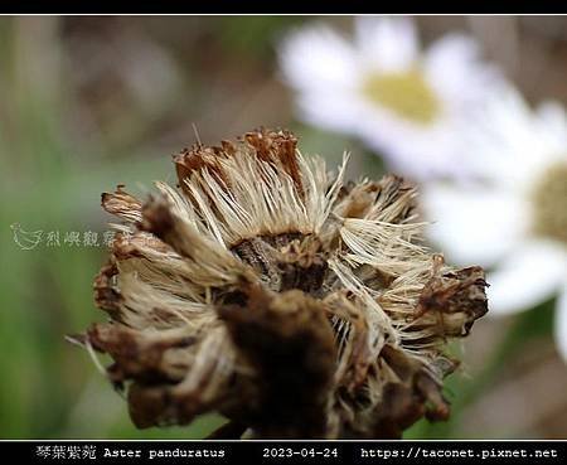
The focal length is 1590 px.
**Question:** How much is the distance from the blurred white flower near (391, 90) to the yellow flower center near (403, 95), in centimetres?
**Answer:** 0.2 cm.

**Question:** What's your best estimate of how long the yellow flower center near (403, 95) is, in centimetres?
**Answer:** 1.1 cm.

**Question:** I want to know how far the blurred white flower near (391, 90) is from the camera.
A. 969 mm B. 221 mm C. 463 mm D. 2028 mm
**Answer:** B

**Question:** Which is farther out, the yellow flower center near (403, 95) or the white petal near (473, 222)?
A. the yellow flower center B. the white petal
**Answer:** A

